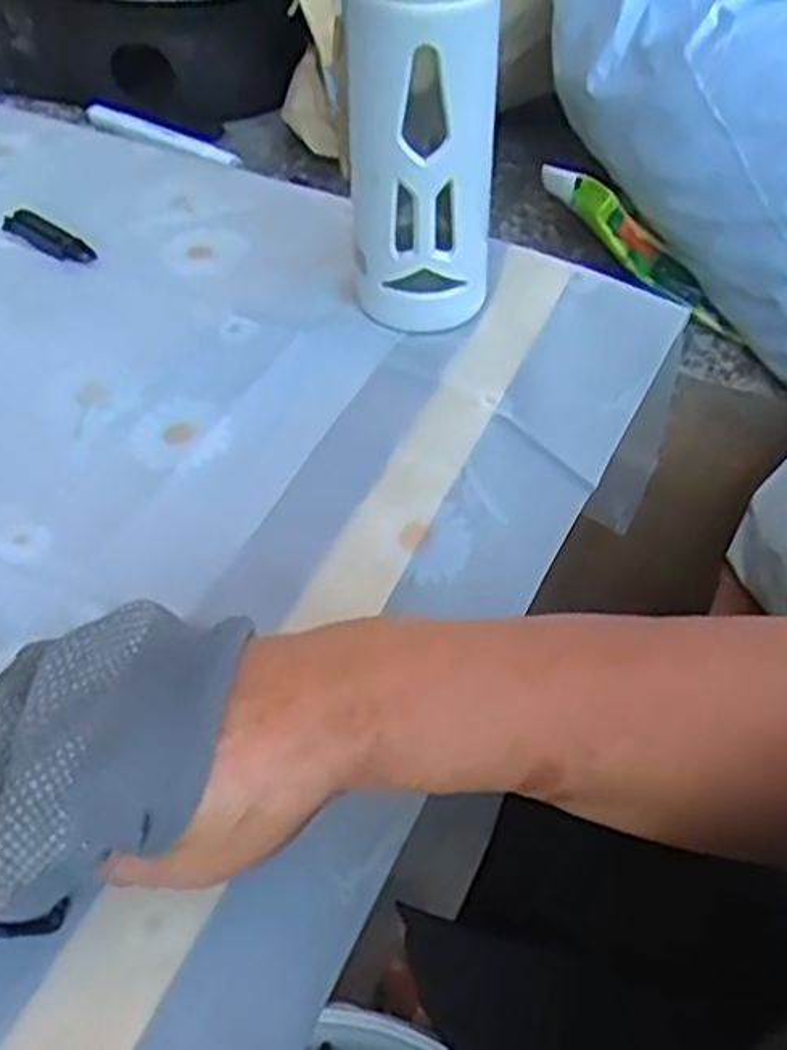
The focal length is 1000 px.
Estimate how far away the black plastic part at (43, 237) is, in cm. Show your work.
Opposite edges: (7, 215), (92, 262)
True span ≈ 5.5 cm
Apparent span = √((92 - 7)² + (262 - 215)²) = 97 px
Depth = focal length · true span / apparent span = 1000 · 5.5 / 97 = 56.7 cm
